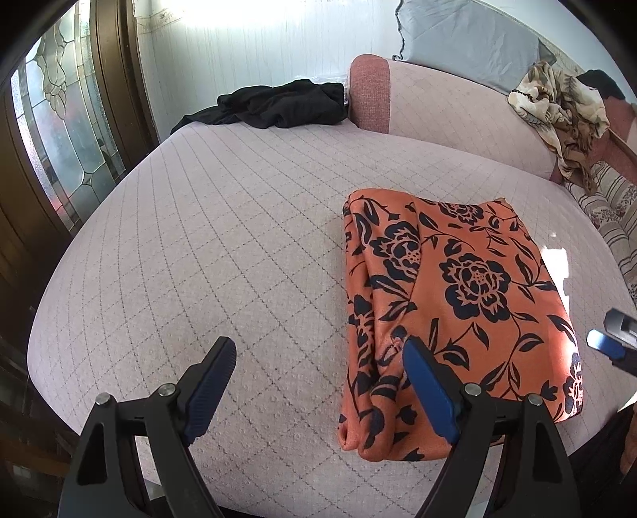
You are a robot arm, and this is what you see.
Along the camera's viewing axis, the orange floral garment at x=458, y=303 is 16 centimetres out.
The camera is separated from the quilted bed at x=223, y=255 by 26 centimetres.
The real-world distance between the black clothing at x=279, y=104 and the quilted bed at x=223, y=255 is approximately 44 centimetres.
